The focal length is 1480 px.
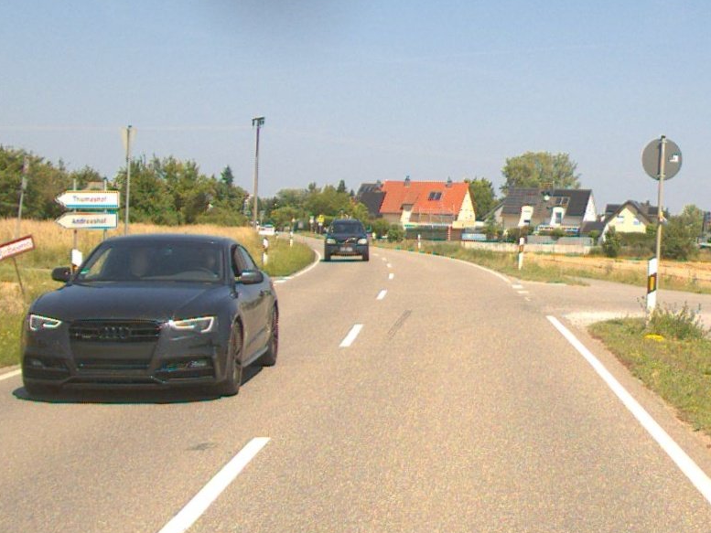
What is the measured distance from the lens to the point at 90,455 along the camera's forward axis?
1002 cm

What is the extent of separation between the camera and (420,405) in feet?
41.4

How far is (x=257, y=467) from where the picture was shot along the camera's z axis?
939 cm

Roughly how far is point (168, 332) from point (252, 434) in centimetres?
292

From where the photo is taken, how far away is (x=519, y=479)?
894 cm

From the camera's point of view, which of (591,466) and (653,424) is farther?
(653,424)

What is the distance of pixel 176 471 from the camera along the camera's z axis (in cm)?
934

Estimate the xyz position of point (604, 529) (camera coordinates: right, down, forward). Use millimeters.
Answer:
(1266, 1283, 7488)

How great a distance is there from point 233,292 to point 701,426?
16.0 feet

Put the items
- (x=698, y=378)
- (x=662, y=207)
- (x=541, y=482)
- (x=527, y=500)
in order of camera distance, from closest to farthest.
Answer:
(x=527, y=500)
(x=541, y=482)
(x=698, y=378)
(x=662, y=207)

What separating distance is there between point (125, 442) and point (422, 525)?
11.8ft

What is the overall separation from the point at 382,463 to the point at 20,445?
263 centimetres

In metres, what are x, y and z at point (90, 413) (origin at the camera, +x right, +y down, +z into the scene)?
(-2.09, 1.11, 12.13)

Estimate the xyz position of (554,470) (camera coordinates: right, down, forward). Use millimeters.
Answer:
(1251, 1222, 9245)

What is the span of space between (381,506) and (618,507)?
1310 mm

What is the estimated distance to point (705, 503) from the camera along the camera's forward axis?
26.5 feet

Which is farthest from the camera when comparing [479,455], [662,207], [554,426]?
[662,207]

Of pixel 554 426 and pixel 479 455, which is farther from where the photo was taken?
pixel 554 426

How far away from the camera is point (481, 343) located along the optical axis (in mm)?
19165

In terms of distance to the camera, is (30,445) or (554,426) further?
(554,426)

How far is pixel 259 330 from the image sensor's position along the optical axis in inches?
583

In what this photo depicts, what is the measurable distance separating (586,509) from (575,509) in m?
0.07

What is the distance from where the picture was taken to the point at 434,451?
33.0ft
